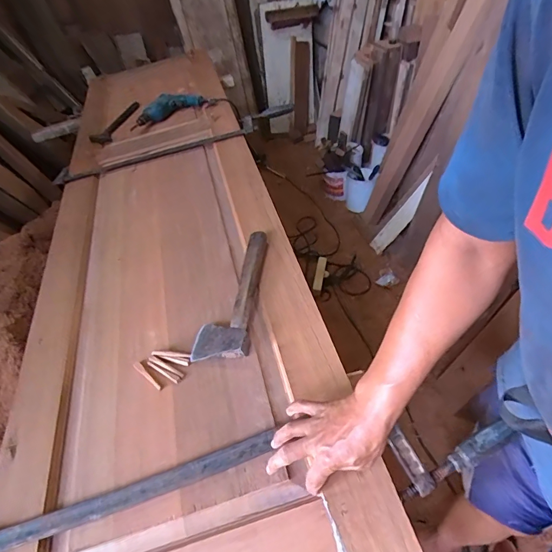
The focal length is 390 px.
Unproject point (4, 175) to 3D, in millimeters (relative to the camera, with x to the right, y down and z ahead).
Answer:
(-1115, -412, 1589)

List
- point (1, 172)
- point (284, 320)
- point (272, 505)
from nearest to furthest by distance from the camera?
1. point (272, 505)
2. point (284, 320)
3. point (1, 172)

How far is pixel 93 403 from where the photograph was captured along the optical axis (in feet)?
2.279

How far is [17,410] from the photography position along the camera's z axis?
71.1 cm

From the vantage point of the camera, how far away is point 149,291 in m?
0.846

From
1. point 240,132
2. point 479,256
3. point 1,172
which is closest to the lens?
point 479,256

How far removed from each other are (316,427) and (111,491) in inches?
13.13

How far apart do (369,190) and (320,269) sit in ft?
2.062

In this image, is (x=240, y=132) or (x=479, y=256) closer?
(x=479, y=256)

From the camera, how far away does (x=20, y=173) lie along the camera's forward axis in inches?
66.36

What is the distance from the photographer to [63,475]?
620mm

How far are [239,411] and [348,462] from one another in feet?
0.736

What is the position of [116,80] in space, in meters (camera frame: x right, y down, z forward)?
(-0.760, -0.929, 1.838)

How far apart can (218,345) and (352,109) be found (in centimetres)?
208.3

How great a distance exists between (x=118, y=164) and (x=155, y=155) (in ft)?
0.404

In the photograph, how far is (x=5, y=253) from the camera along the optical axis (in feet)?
3.706

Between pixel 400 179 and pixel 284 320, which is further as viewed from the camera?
pixel 400 179

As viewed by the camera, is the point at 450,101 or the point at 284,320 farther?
the point at 450,101

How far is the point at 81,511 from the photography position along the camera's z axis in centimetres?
56.0

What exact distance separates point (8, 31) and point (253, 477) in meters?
2.566

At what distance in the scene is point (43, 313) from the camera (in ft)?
2.899

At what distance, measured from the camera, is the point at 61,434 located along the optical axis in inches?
26.73

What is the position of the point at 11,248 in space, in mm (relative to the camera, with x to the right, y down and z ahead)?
(-780, -82, 1140)
